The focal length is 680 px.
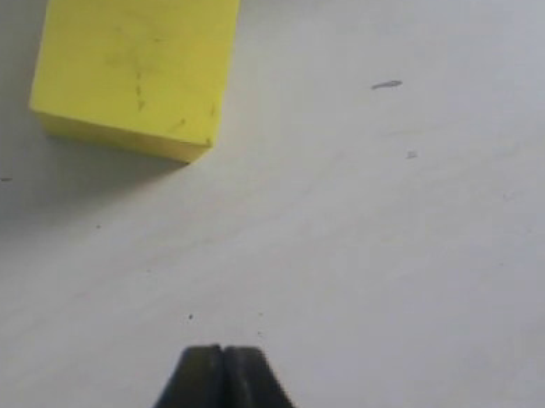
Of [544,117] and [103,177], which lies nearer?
[103,177]

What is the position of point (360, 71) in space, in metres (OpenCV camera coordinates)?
(0.038, -0.057, 0.303)

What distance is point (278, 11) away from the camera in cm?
29.6

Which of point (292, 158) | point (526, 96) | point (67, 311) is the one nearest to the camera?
point (67, 311)

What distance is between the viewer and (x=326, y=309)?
0.295 m

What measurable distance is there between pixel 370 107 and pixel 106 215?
122 millimetres

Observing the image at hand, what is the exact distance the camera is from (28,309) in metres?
0.269

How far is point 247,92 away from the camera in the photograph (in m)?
0.292

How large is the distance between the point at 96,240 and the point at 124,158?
0.036m

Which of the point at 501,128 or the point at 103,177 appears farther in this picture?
the point at 501,128

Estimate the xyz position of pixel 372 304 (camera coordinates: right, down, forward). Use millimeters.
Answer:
(43, 43, 299)

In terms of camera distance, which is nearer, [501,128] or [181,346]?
[181,346]

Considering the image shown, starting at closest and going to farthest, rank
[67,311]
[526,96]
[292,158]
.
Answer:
[67,311] < [292,158] < [526,96]

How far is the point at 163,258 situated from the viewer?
281 millimetres

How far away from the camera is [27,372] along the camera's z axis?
26.7cm

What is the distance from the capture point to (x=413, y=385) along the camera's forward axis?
302 mm

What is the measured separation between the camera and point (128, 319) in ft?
0.908

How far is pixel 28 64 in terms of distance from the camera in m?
0.273

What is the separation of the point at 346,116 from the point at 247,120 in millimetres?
44

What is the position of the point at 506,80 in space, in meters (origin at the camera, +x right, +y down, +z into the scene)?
(0.104, -0.055, 0.317)

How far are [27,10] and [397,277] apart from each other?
0.627 ft

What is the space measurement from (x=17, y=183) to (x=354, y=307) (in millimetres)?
150
